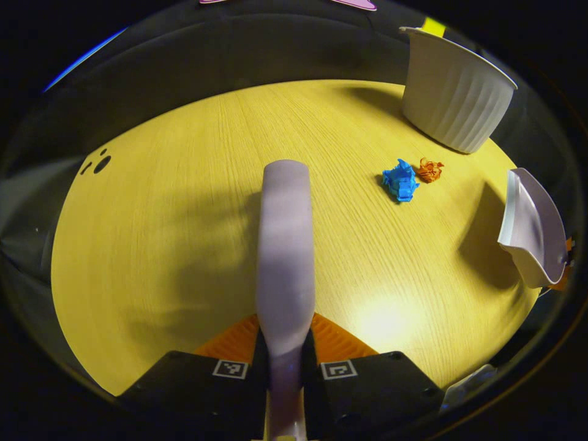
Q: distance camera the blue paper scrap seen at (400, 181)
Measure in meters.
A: 0.174 meters
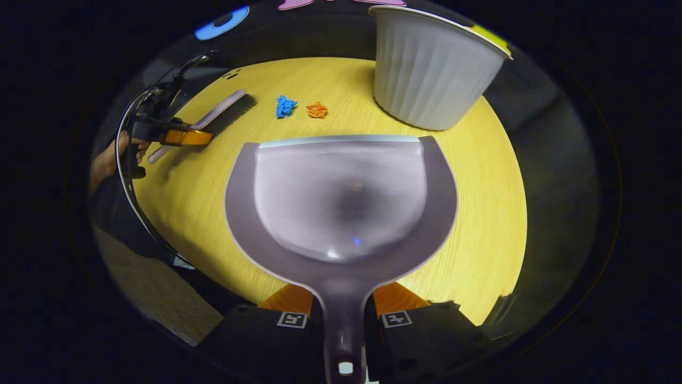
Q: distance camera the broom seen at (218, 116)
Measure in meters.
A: 0.249 meters
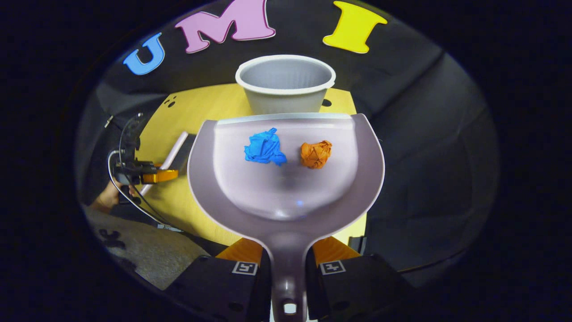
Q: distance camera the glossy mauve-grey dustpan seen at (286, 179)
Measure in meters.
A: 0.167 meters
